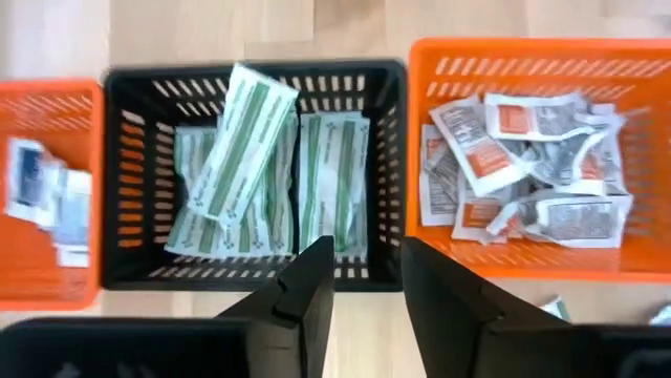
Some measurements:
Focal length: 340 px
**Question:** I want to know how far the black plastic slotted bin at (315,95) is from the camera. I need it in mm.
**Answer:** It's 188 mm away.

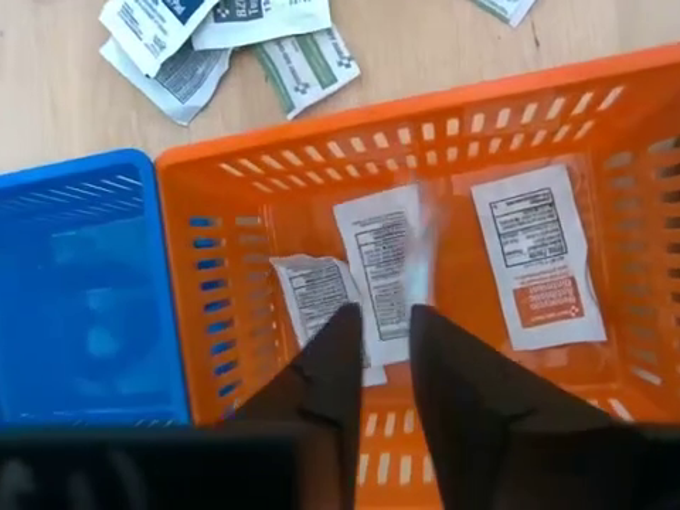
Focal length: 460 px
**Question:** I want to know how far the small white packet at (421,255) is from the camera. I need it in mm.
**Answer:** It's 169 mm away.

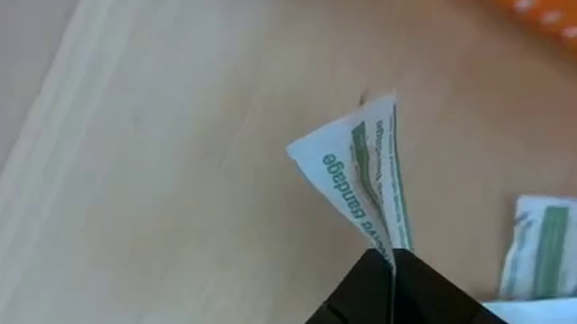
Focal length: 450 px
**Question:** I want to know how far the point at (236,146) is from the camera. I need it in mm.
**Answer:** It's 117 mm away.

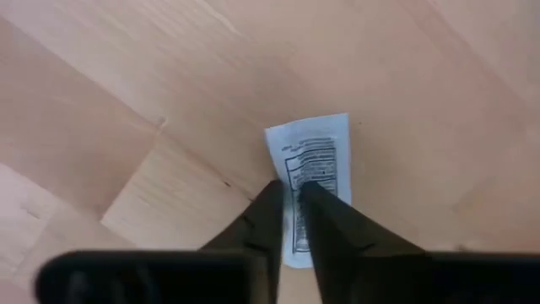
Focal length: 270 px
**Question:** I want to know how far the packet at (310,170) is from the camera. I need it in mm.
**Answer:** It's 102 mm away.

